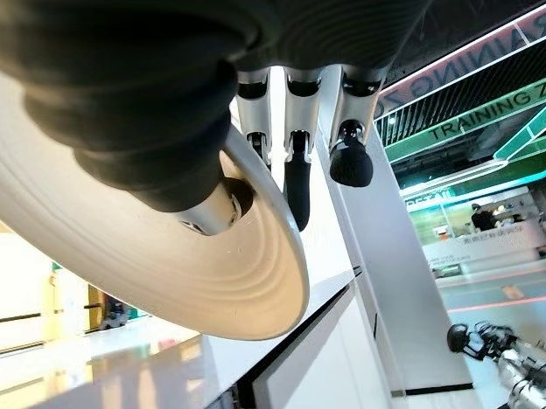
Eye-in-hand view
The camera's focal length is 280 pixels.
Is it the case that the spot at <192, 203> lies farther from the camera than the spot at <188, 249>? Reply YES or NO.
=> NO
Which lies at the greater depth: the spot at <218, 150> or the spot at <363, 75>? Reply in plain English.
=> The spot at <363, 75>.
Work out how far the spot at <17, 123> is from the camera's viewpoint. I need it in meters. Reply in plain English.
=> Roughly 0.125 m.
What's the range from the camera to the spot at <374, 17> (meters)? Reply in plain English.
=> About 0.067 m.
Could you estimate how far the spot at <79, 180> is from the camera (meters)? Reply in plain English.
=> Close to 0.146 m.
